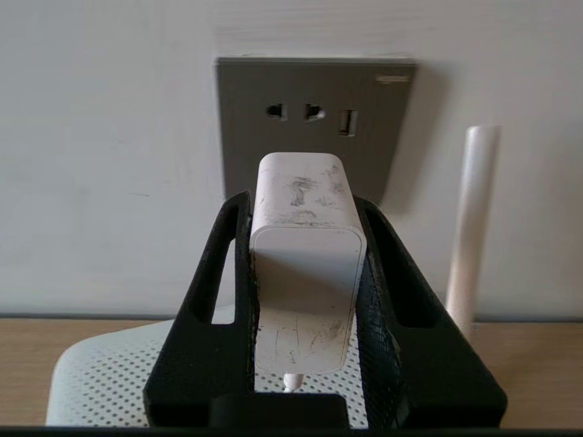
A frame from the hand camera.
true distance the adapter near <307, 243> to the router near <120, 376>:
20.4 cm
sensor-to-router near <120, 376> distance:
24.0 cm
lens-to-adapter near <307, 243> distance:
9.6 cm
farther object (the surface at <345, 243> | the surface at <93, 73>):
the surface at <93, 73>
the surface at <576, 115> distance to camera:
20.4 cm
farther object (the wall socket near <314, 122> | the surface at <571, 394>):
the surface at <571, 394>
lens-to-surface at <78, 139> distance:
20.0 cm
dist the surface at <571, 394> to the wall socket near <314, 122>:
25.5 cm
